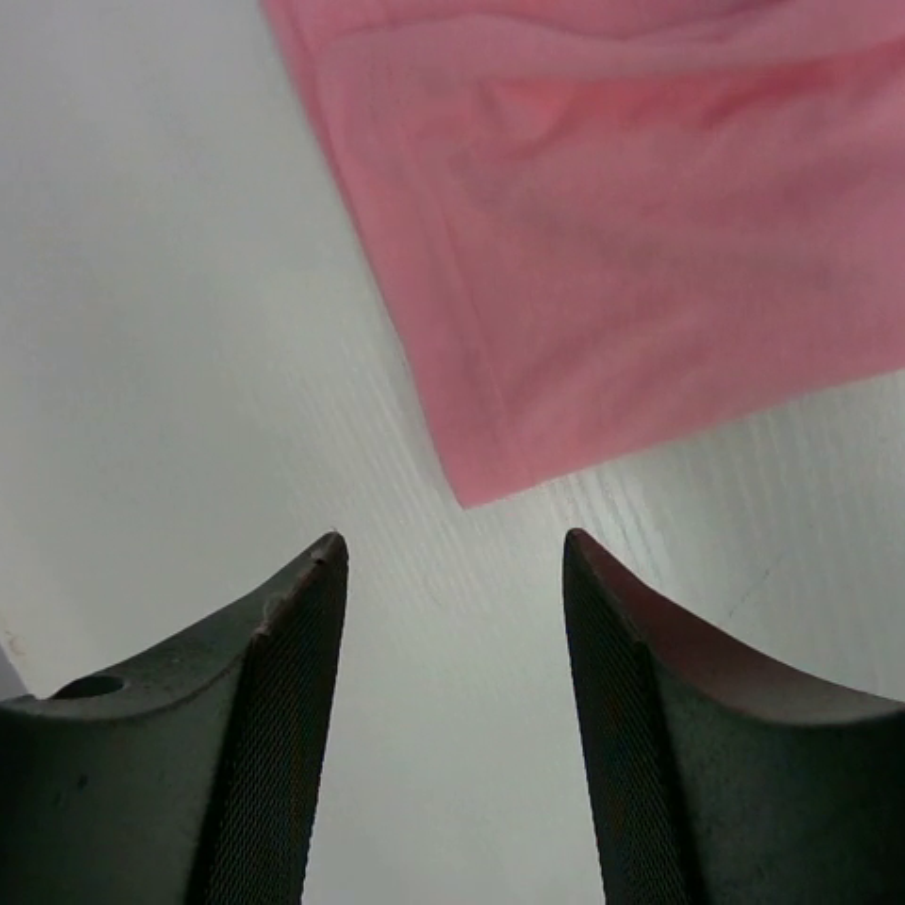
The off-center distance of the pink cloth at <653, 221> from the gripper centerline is 2.0 inches right.
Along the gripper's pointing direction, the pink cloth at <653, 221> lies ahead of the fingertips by 3.2 inches.
